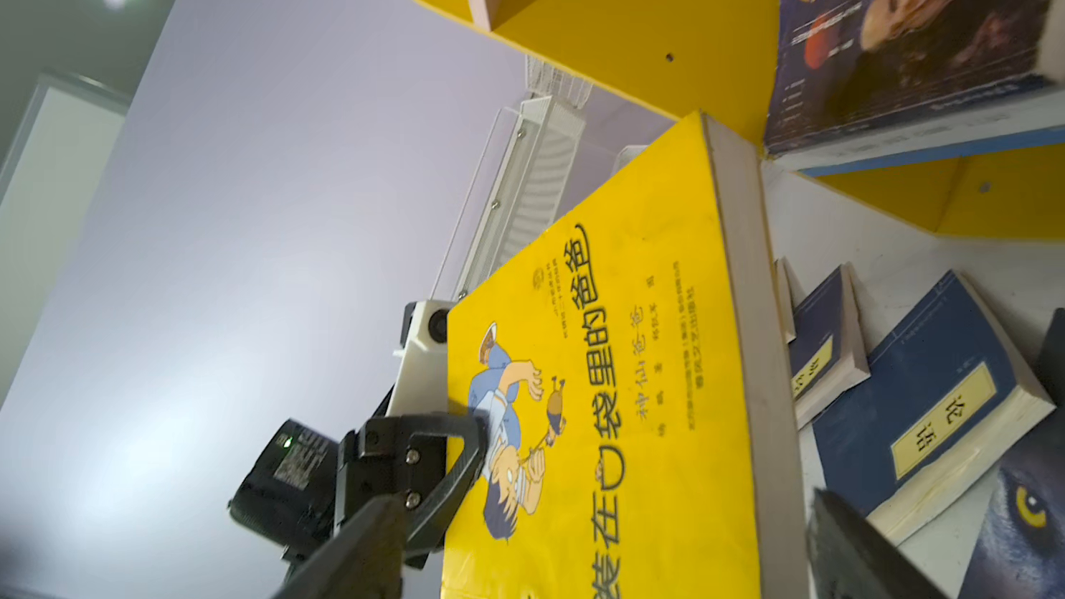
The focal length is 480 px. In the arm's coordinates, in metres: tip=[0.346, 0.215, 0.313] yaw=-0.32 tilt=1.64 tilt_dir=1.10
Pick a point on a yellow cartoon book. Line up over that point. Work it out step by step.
Yellow cartoon book: pixel (623, 544)
Going straight down, the gripper lands: below the image
Offset right in the image ≈ -0.046 m
Offset up in the image ≈ 0.044 m
Image right, in the arm's axes = (cos(yaw), sin(yaw)) = (cos(-0.32), sin(-0.32)) = (0.949, -0.315)
Image up, in the arm's axes = (-sin(yaw), cos(yaw)) = (0.315, 0.949)
Move = offset right × image right + offset up × image up = -0.046 × (0.949, -0.315) + 0.044 × (0.315, 0.949) = (-0.030, 0.056) m
Target = tip + move = (0.346, 0.215) + (-0.030, 0.056) = (0.316, 0.271) m
Distance to move = √((-0.030)² + 0.056²) = 0.064 m
Lined up before moving (within 0.02 m)? 0.064 ≥ 0.02, so no
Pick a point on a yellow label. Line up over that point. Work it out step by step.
Yellow label: pixel (958, 406)
Going straight down, the gripper lands: below the image
Offset right in the image ≈ -0.009 m
Offset up in the image ≈ 0.194 m
Image right, in the arm's axes = (cos(yaw), sin(yaw)) = (cos(-0.32), sin(-0.32)) = (0.949, -0.315)
Image up, in the arm's axes = (-sin(yaw), cos(yaw)) = (0.315, 0.949)
Move = offset right × image right + offset up × image up = -0.009 × (0.949, -0.315) + 0.194 × (0.315, 0.949) = (0.053, 0.187) m
Target = tip + move = (0.346, 0.215) + (0.053, 0.187) = (0.399, 0.402) m
Distance to move = √(0.053² + 0.187²) = 0.194 m
Lined up before moving (within 0.02 m)? 0.194 ≥ 0.02, so no
